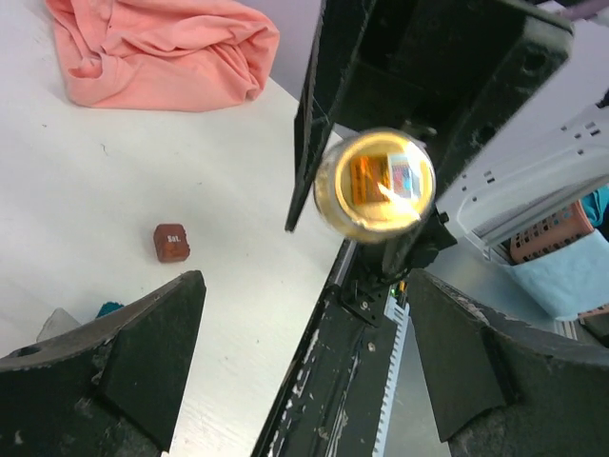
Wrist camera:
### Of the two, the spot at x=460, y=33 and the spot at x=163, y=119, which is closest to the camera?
The spot at x=460, y=33.

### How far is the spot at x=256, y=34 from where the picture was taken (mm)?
584 mm.

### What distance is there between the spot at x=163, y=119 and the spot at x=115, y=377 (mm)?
466 mm.

